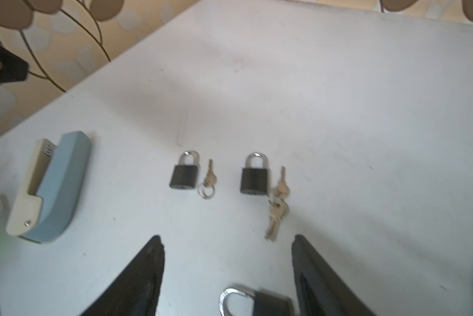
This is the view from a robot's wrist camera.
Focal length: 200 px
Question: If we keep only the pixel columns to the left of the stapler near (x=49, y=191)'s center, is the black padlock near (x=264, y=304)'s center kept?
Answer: no

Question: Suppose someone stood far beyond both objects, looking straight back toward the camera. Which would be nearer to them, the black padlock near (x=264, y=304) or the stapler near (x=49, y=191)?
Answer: the stapler

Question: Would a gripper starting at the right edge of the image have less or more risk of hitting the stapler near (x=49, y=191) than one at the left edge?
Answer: less

